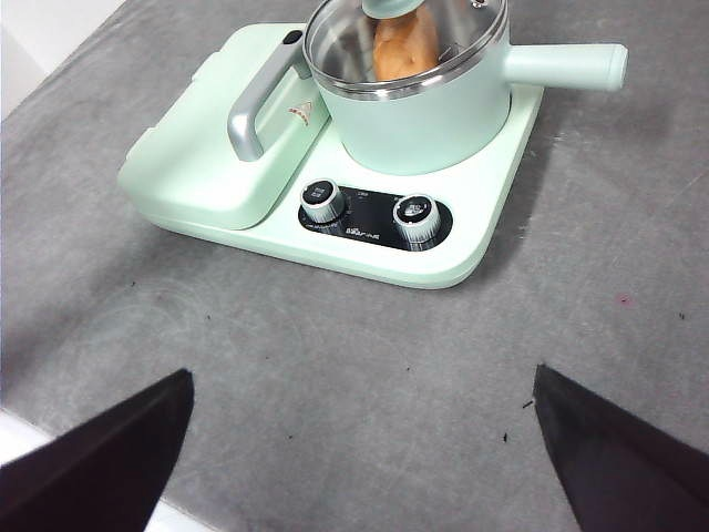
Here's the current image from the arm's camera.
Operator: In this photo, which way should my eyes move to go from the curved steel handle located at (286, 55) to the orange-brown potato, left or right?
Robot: right
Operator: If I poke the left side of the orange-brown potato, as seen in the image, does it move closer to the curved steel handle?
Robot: no
